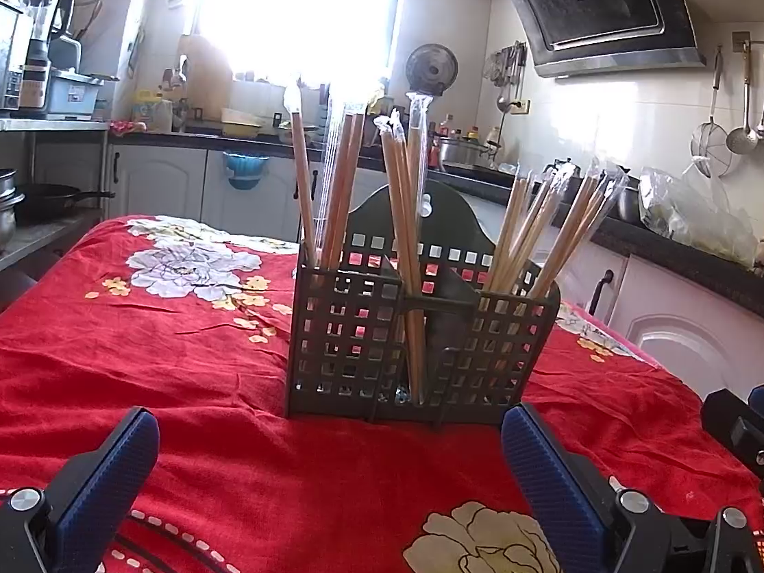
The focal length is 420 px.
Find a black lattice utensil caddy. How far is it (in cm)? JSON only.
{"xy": [345, 368], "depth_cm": 27.2}
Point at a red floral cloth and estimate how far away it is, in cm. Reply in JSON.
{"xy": [303, 569], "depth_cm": 16.1}
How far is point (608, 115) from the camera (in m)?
1.18
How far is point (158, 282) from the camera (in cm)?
44.8
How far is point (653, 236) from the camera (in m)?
0.51
